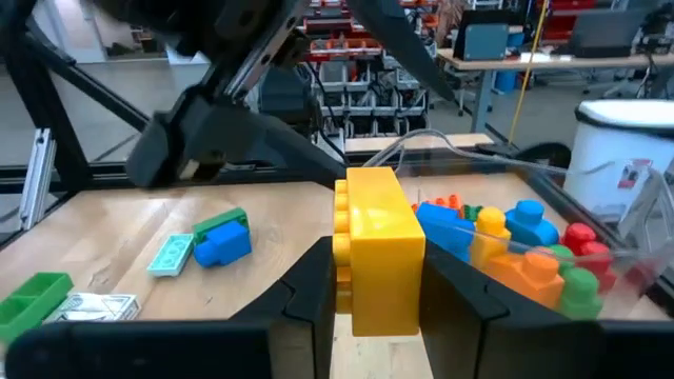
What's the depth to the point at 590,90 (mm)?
4048 mm
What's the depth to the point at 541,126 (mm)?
3016 mm
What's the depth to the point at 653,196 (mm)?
304 mm
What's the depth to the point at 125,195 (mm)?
539 mm
